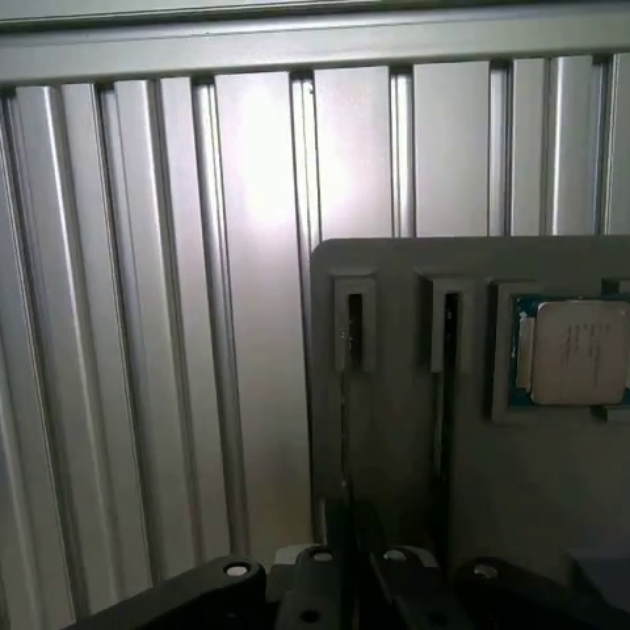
If the image were rotated by four quarter turns, would the silver processor chip near column 579, row 355 sit on the left or right?
=> Right
Which side of the image has the plain grey holder near column 547, row 482 in it, left or right?
=> Right
